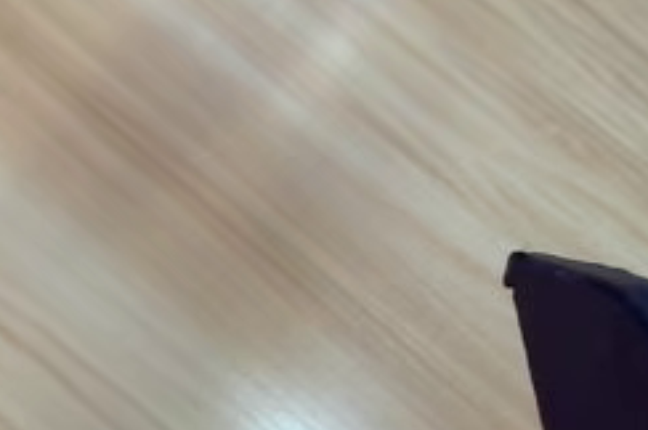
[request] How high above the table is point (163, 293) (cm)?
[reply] 0.0 centimeters
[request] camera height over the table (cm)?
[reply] 29.4 centimeters
